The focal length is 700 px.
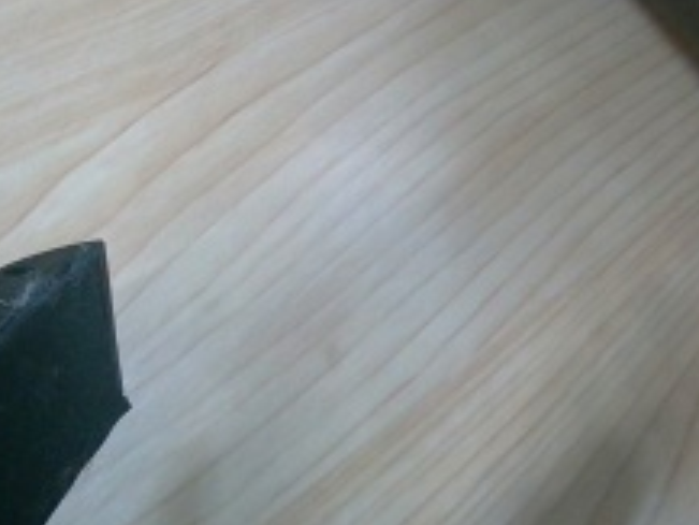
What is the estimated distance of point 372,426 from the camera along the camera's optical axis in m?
0.120

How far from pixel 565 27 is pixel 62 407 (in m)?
0.146

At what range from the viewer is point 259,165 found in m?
0.145

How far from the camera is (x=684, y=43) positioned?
6.66 inches

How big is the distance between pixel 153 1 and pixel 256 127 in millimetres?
46

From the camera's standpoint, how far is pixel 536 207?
143 mm

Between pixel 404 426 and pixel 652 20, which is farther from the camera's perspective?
pixel 652 20

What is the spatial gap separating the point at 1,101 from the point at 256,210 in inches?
2.39

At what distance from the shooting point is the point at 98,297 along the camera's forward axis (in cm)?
8.3

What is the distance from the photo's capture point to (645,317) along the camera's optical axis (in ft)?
0.434

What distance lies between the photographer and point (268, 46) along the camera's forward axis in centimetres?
16.2

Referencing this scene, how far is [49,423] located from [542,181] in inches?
4.25

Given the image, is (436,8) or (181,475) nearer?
(181,475)

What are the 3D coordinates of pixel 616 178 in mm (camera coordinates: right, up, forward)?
(58, 18, 148)

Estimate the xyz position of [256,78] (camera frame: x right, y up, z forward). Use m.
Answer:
(-0.021, 0.041, 0.157)

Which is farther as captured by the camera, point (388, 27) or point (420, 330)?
point (388, 27)

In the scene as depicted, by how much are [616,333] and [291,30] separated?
0.328 ft

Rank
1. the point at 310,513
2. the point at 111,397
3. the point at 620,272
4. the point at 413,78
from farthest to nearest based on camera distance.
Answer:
the point at 413,78
the point at 620,272
the point at 310,513
the point at 111,397

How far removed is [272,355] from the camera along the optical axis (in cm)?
12.5

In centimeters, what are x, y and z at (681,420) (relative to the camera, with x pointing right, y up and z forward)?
(6.0, -2.8, 12.3)

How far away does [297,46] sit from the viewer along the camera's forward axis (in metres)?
0.162

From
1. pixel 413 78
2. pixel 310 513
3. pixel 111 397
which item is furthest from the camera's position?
pixel 413 78

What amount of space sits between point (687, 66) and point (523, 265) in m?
0.074
